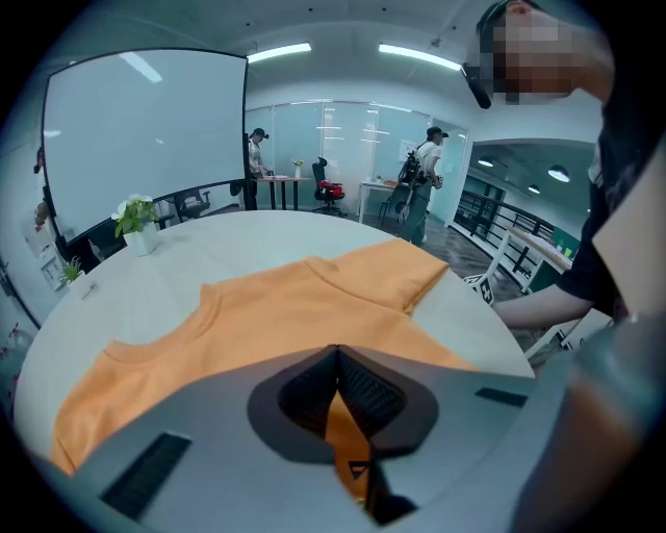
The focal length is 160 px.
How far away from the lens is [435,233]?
2679mm

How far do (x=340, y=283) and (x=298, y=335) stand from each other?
8.2 cm

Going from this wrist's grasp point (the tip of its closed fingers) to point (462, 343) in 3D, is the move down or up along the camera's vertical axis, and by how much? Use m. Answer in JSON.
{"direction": "down", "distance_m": 0.028}

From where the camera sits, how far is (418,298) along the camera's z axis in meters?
0.194

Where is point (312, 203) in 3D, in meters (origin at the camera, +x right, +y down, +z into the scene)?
(-0.449, -1.514, 3.372)

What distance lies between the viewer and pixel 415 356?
13.2cm

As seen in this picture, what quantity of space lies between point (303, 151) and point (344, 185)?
3.758 ft

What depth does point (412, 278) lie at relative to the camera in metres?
0.214

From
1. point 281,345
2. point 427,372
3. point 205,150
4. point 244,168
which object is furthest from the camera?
point 244,168

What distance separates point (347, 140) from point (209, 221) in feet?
10.931

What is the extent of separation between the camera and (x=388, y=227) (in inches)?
105.27

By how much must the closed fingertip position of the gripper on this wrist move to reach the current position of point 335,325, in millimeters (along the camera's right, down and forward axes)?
(-5, 0, 37)

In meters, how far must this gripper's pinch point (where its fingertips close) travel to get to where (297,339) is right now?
0.046

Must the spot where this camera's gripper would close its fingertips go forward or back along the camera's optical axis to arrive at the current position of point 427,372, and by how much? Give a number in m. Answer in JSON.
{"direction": "back", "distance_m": 0.043}

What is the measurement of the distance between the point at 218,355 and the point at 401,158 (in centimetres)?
380.6

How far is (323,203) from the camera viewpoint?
131.60 inches

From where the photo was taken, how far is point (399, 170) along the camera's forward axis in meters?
2.798

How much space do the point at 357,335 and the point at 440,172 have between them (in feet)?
15.525

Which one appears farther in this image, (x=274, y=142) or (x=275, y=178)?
(x=274, y=142)

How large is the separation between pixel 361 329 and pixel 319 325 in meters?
0.040

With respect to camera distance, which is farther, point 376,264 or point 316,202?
point 316,202

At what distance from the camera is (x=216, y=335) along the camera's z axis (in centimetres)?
12.6

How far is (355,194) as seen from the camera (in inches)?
124.72

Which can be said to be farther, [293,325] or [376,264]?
[376,264]

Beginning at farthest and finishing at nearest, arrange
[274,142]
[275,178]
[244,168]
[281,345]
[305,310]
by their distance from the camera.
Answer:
1. [274,142]
2. [275,178]
3. [244,168]
4. [305,310]
5. [281,345]

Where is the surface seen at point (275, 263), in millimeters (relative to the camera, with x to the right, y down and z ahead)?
(-93, -10, 246)

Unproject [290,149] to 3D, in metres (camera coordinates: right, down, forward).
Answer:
(-0.875, -2.545, 2.759)
